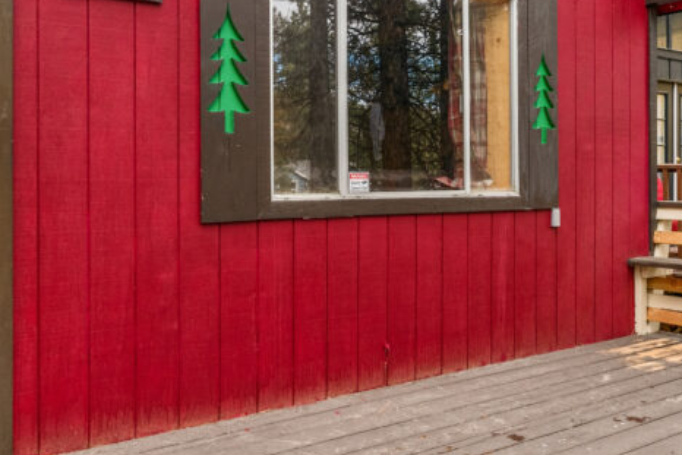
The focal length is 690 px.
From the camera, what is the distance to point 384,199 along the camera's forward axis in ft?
10.5

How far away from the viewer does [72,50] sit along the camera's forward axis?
7.45 ft

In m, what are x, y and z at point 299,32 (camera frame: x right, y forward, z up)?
(-0.19, 2.93, 0.84)

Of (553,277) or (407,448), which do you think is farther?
(553,277)

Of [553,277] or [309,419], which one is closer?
[309,419]

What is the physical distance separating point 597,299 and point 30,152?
337 centimetres

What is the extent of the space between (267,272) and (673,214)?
296 cm

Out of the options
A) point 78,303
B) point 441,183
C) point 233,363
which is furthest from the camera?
point 441,183

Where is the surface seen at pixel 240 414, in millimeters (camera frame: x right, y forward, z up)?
(-413, 2785, -743)

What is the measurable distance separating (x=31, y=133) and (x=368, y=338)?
1.73m

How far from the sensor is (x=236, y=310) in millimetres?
2748

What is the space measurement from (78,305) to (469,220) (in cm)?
201

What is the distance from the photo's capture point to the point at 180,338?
102 inches

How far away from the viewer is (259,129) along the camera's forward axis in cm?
275

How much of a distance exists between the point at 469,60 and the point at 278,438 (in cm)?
211

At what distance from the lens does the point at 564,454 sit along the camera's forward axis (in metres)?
2.58

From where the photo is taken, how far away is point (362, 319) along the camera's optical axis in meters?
3.18

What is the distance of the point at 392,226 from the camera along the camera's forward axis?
3.27m

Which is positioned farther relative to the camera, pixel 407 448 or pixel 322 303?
pixel 322 303

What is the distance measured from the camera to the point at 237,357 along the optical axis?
276cm

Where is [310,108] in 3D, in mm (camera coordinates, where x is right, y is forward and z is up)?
(-141, 2977, 515)

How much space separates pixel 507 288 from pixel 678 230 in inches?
63.4

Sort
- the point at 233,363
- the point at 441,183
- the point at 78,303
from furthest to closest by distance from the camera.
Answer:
the point at 441,183 → the point at 233,363 → the point at 78,303
